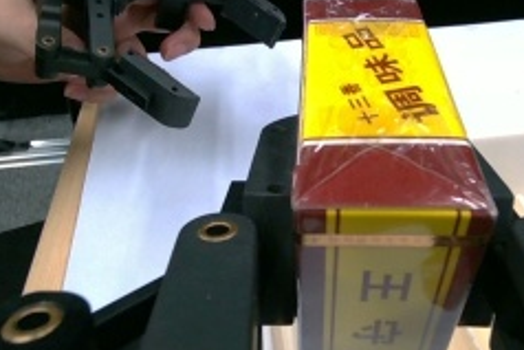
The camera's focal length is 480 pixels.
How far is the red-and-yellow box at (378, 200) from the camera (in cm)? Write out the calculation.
Real size: about 2.9 cm
Edges: (293, 200), (492, 200)
Size in pixels = 492 - 293 = 199 px
Depth = focal length * real size / size in pixels = 480 * 2.9 / 199 = 7.0 cm
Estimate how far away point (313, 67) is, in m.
0.093
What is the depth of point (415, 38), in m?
0.103
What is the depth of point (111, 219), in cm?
28.2
